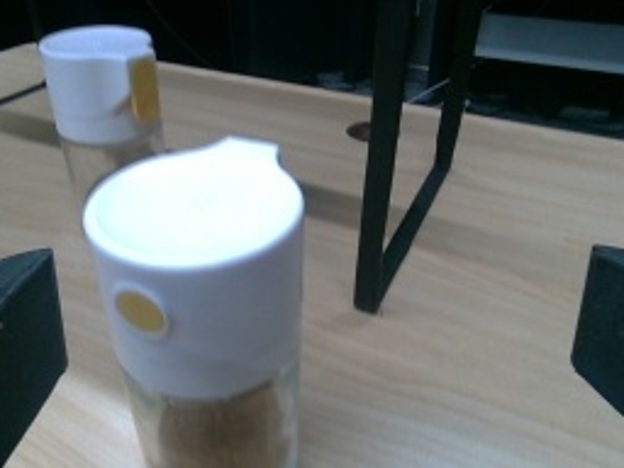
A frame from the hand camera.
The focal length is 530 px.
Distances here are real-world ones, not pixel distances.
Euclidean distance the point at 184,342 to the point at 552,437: 18.2 centimetres
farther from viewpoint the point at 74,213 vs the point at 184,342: the point at 74,213
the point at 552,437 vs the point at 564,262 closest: the point at 552,437
